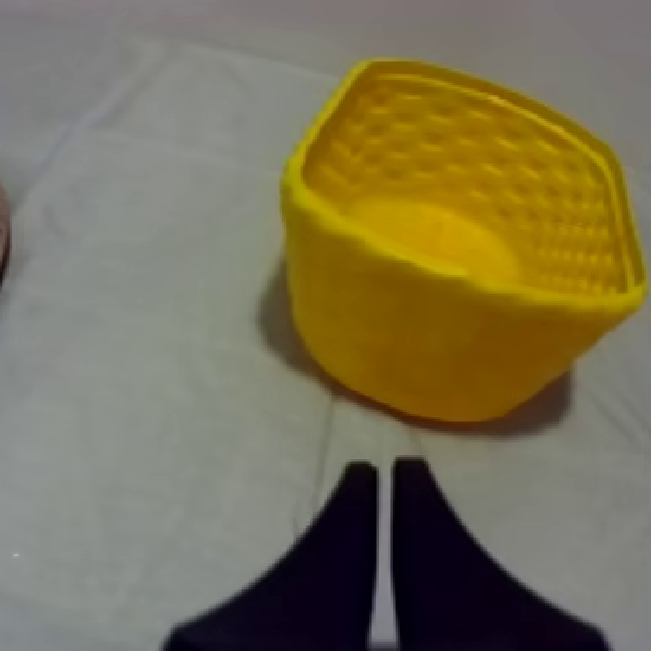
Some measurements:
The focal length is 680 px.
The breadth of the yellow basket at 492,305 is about 16.1 centimetres.
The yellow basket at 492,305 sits 27.4 centimetres from the camera.
